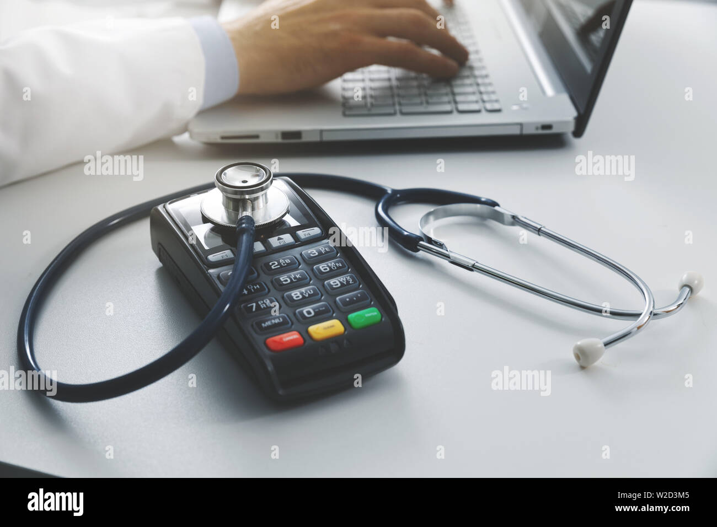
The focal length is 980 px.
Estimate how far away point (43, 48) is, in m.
0.618
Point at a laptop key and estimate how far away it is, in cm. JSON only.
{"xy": [369, 111], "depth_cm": 68.7}
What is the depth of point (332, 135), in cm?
66.4
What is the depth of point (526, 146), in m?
0.682
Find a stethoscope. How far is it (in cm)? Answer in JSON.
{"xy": [269, 208], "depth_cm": 52.8}
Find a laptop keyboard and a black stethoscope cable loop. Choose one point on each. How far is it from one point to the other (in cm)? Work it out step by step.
Laptop keyboard: pixel (422, 87), depth: about 72.3 cm
Black stethoscope cable loop: pixel (167, 357), depth: about 43.6 cm
Offset in the image plane: about 21.6 cm
Depth offset = 72.3 - 43.6 = 28.7 cm
Total distance = sqrt(offset in the image plane^2 + depth offset^2) = sqrt(21.6^2 + 28.7^2) = 35.9 cm
